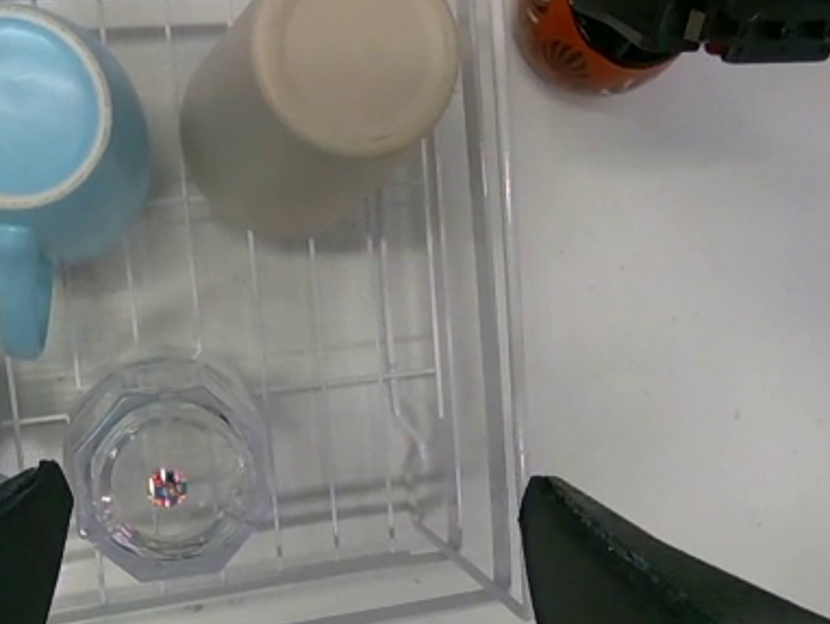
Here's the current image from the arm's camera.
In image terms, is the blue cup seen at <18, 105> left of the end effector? yes
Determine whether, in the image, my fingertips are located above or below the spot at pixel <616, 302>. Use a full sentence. In the image, the fingertips are below the spot at pixel <616, 302>.
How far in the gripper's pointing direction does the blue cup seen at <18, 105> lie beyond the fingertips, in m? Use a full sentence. Ignoring sideways offset, the blue cup seen at <18, 105> is ahead of the fingertips along the approach axis by 0.132 m.
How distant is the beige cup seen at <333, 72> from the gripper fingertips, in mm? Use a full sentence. Measured at the fingertips, my distance to the beige cup seen at <333, 72> is 135 mm.
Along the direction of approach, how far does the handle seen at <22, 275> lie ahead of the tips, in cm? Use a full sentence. Counting only the direction the gripper points, the handle seen at <22, 275> is ahead of the jaw tips by 11.7 cm.
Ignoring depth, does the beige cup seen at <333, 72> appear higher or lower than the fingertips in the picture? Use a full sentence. The beige cup seen at <333, 72> is higher in the picture.
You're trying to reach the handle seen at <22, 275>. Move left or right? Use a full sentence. In this image, the handle seen at <22, 275> sits on the gripper's left.
